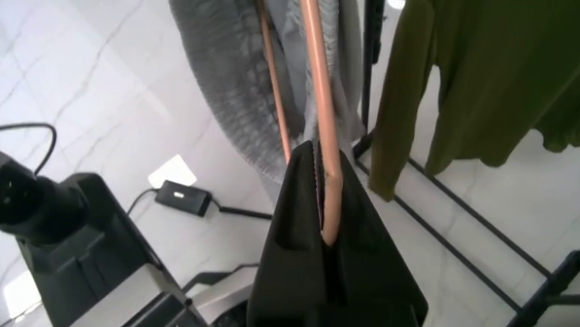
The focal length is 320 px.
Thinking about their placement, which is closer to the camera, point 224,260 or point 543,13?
point 543,13

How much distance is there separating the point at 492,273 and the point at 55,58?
2285 mm

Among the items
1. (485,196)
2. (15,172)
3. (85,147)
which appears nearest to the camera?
(15,172)

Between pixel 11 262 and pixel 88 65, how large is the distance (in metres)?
1.02

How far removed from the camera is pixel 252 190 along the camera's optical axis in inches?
48.03

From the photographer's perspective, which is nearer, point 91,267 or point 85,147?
point 91,267

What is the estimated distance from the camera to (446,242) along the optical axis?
3.399ft

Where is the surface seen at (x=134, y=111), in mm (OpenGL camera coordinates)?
(-740, 248, -1476)

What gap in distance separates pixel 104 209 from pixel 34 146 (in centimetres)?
136.9

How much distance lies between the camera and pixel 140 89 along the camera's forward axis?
1537 mm

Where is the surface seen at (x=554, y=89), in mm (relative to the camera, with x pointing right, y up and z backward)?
(398, 112, -463)

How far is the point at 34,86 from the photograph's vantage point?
5.398 feet

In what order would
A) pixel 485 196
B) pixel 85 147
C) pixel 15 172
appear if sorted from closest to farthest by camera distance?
pixel 15 172
pixel 485 196
pixel 85 147

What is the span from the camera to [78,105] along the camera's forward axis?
153.5 centimetres

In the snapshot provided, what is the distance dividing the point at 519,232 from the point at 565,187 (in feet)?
0.77

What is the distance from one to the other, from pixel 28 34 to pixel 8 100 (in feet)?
1.69

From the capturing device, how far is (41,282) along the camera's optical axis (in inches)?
17.02

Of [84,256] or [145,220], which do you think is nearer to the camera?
[84,256]

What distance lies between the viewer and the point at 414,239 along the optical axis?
106.4cm

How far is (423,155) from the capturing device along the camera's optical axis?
46.13 inches

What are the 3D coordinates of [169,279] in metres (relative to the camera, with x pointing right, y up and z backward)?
(-0.172, -0.165, -0.444)

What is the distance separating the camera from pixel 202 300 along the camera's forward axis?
2.685ft

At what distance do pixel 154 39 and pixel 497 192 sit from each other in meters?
1.76
